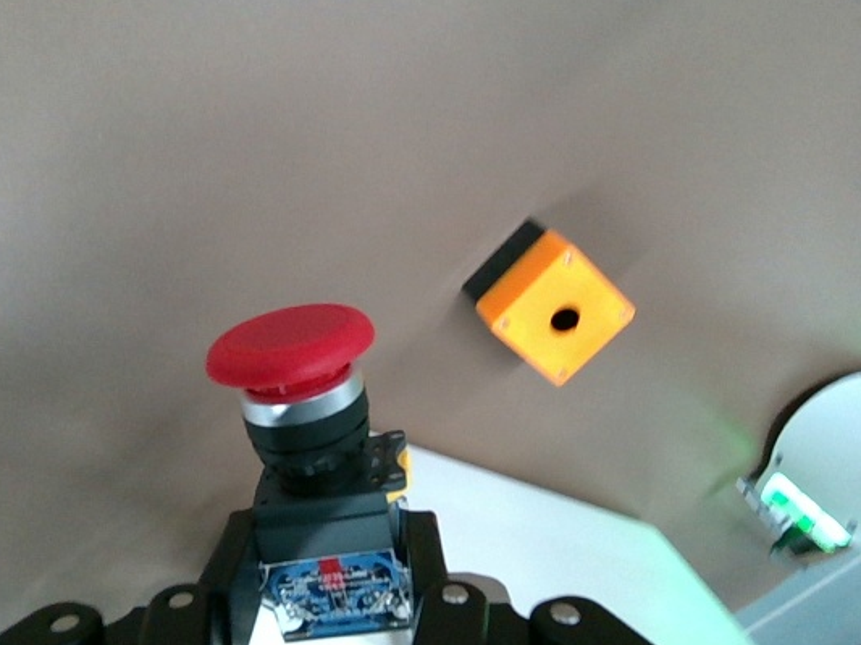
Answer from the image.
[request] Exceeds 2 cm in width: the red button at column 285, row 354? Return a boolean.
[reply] True
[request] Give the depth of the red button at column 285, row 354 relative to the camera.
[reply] The camera is 5.4 in from the red button at column 285, row 354.
